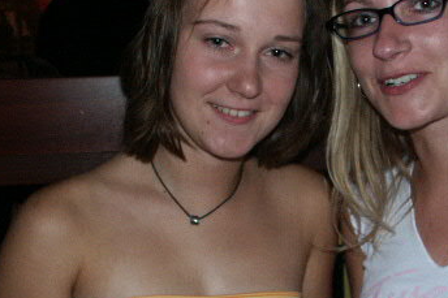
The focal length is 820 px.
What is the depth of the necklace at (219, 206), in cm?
88.5
